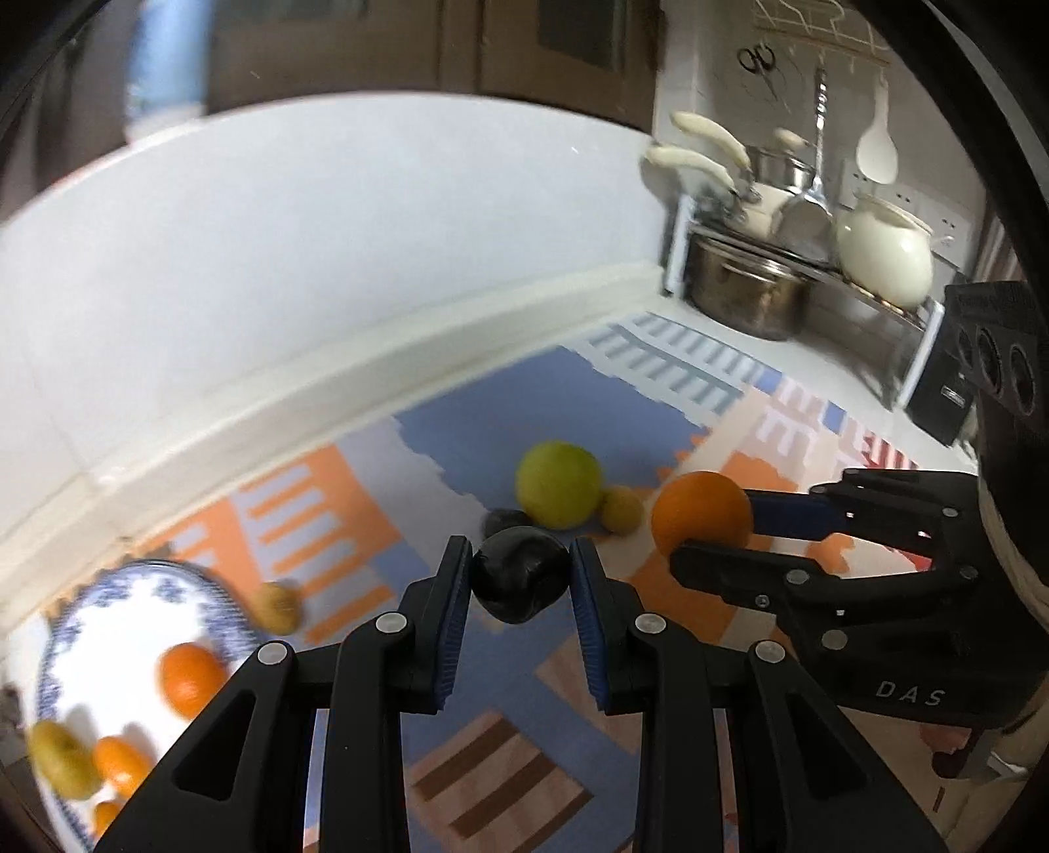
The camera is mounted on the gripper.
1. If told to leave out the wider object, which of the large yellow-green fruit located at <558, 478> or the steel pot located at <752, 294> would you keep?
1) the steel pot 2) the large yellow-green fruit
2
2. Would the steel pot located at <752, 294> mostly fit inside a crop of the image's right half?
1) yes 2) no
1
